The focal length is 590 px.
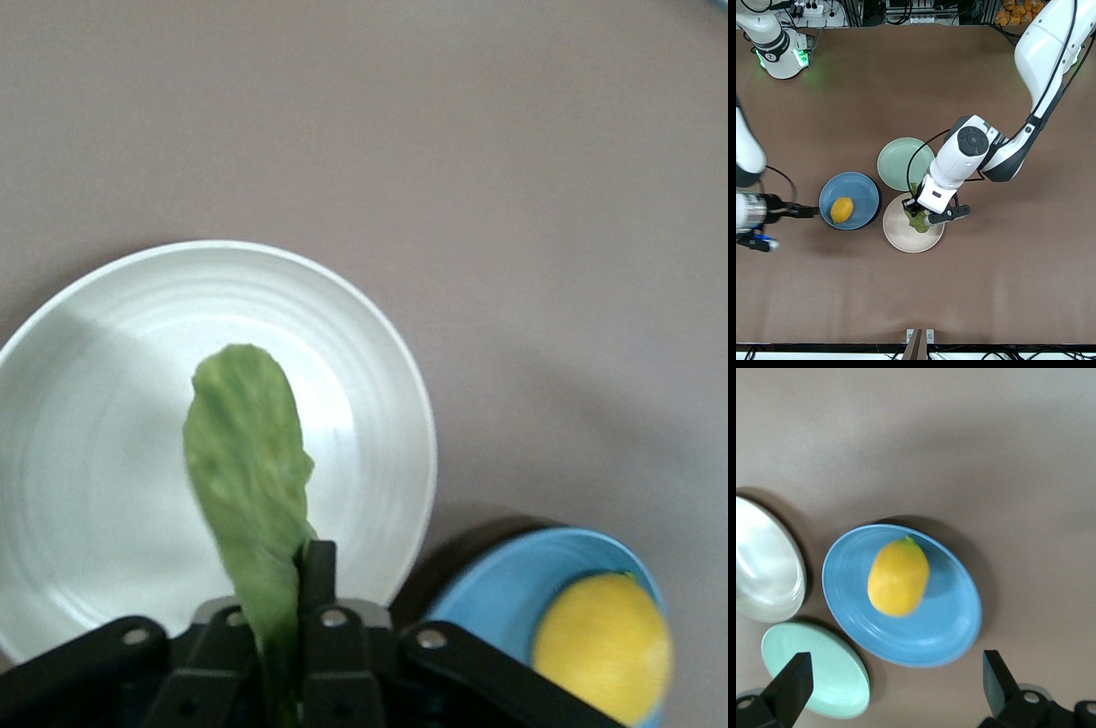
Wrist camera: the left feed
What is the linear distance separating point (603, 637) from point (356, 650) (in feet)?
0.856

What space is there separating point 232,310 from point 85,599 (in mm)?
130

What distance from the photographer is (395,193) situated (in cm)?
28.9

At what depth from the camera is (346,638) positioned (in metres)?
0.111

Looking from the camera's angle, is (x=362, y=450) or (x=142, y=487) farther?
(x=362, y=450)

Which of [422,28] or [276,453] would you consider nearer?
[276,453]

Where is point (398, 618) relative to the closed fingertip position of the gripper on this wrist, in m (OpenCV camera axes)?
(0.035, 0.069, 0.143)

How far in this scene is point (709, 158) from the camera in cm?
38.7

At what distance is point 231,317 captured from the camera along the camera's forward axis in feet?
0.812

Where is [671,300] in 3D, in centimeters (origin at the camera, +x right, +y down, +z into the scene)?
(19.5, -4.0, 38.1)

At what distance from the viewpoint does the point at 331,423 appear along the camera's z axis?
0.274 metres

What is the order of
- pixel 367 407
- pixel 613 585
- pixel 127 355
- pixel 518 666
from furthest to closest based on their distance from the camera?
pixel 613 585 → pixel 367 407 → pixel 127 355 → pixel 518 666

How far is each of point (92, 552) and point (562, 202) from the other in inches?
11.63

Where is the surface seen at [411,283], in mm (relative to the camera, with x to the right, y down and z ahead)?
(24, -40, 296)

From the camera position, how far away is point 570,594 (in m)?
0.329

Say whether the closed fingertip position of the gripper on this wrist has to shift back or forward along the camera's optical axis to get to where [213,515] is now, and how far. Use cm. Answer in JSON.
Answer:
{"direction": "back", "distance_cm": 2.0}

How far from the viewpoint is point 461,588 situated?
0.292 m

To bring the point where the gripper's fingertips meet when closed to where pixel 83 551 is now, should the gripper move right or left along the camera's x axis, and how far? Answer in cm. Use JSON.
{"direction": "left", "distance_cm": 9.4}

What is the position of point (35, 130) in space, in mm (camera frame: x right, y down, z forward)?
(-126, -89, 219)

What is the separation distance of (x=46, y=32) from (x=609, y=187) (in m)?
0.297

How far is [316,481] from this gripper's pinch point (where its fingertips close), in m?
0.112

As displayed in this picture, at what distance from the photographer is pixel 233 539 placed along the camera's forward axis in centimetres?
14.0

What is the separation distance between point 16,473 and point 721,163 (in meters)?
0.440

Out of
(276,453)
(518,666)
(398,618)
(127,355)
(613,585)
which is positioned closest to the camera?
(518,666)

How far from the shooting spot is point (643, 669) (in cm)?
31.5

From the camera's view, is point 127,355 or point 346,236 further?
point 346,236

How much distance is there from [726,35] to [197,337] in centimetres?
38.6
